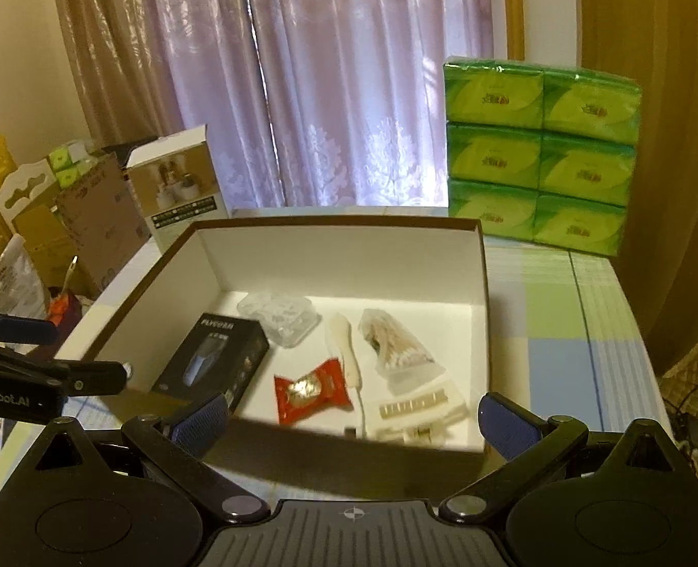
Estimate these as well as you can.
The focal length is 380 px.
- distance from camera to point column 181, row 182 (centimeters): 53.7
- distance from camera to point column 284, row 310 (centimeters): 43.9
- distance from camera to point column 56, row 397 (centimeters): 13.5
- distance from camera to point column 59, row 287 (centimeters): 99.9
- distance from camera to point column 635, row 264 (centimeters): 60.4
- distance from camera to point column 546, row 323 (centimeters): 39.8
